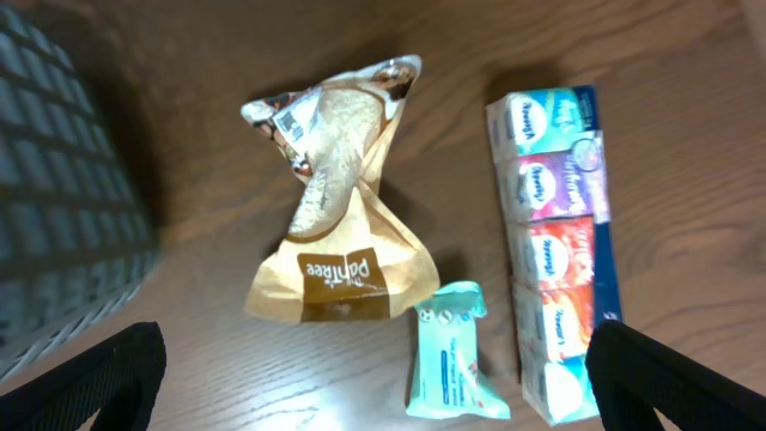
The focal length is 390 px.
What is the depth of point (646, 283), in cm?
37.2
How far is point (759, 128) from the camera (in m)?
0.383
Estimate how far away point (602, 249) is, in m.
0.305
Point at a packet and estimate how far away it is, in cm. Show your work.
Pixel: (350, 269)
Endpoints: (324, 80), (344, 319)
Apparent span = √((344 − 324)² + (319 − 80)²) = 240 px
Real span ≈ 18.6 cm
Distance from the camera = focal length × real span ÷ apparent span = 390 × 18.6 ÷ 240 = 30.2 cm
